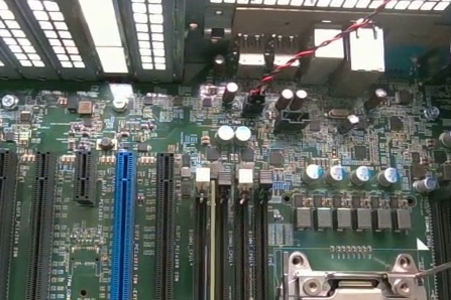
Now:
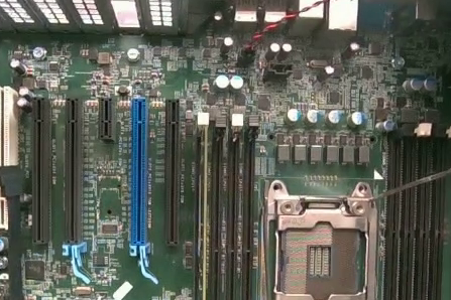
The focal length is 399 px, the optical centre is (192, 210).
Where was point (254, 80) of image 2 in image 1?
[264, 131]
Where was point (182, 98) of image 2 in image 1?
[177, 152]
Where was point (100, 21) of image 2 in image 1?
[81, 65]
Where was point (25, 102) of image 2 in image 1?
out of view
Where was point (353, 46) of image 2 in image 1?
[379, 93]
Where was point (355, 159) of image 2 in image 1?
[393, 225]
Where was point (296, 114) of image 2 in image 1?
[316, 170]
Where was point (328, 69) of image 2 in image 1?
[352, 119]
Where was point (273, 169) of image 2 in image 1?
[291, 238]
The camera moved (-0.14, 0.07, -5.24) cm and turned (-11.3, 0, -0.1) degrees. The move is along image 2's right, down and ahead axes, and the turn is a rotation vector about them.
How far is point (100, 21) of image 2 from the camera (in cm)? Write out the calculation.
Same point in image 1: (81, 65)
Lens distortion: small
With the camera's turn undone = (81, 65) rotated by (11.3, 0, 0.1) degrees = (70, -33)
Parallax in y = -33 - 21 = -54 px
Pixels from centre = -33 - 210 = -243 px
Depth = (focal length * move down - pixels from centre * move ahead) / parallax = (399 * 0.07 - (-243) * (-5.24)) / (-54) = (27.93 - 1273.32) / (-54) = -1245.39 / (-54) = 23.1 cm
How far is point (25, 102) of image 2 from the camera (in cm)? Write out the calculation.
Same point in image 1: out of view, so can't triangulate
Estimated depth ~ 23.8 cm
